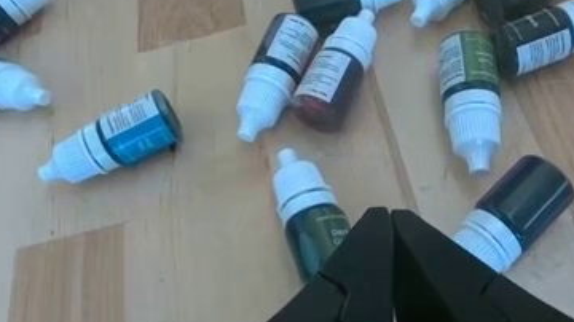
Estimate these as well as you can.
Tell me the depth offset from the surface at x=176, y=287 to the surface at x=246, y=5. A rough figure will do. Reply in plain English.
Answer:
The gap is 0.05 m.
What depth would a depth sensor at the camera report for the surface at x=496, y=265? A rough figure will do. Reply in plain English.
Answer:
Maybe 0.13 m.
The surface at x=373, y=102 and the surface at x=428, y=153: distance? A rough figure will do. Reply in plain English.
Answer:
Close to 0.03 m.
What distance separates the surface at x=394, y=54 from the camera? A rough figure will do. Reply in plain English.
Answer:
It's roughly 0.19 m from the lens.
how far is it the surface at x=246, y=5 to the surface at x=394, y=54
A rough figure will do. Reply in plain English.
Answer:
approx 0.07 m
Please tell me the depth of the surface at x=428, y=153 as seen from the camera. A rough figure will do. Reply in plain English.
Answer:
Maybe 0.17 m.
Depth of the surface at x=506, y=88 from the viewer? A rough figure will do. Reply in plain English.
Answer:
The camera is 0.17 m from the surface at x=506, y=88.
